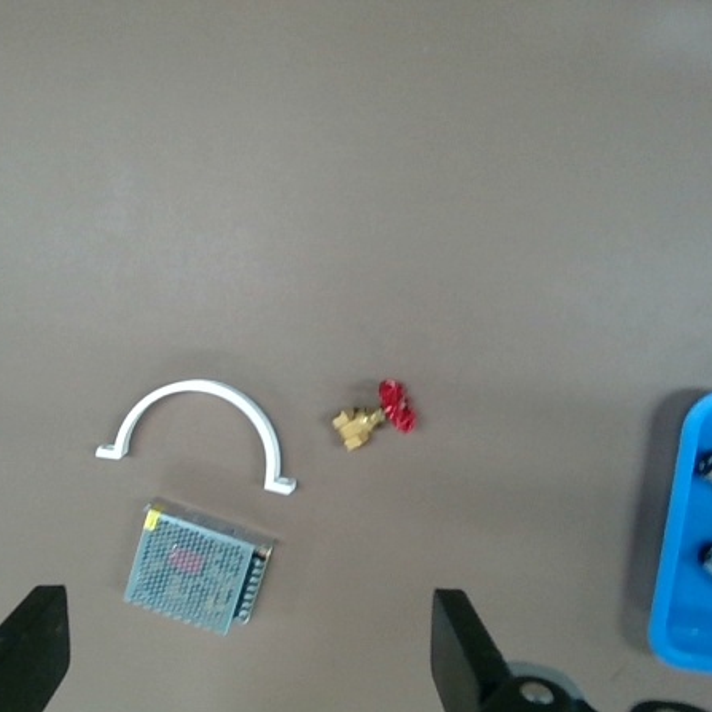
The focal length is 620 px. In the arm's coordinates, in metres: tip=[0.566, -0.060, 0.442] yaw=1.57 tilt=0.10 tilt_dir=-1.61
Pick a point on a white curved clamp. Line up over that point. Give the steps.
White curved clamp: pixel (277, 485)
Going straight down, the gripper lands at: (323, 413)
Error right in the picture ≈ -0.044 m
Error up in the picture ≈ -0.067 m
Picture right, in the arm's axes = (cos(yaw), sin(yaw)) = (cos(1.57), sin(1.57)) = (0.001, 1.000)
Picture up, in the arm's axes = (-sin(yaw), cos(yaw)) = (-1.000, 0.001)
Move = error right × picture right + error up × picture up = -0.044 × (0.001, 1.000) + (-0.067) × (-1.000, 0.001) = (0.067, -0.044) m
New position = tip + move = (0.566, -0.060) + (0.067, -0.044) = (0.633, -0.104) m
Distance to move = √(0.067² + (-0.044)²) = 0.080 m
Lined up already (within 0.02 m)? 0.080 ≥ 0.02, so no
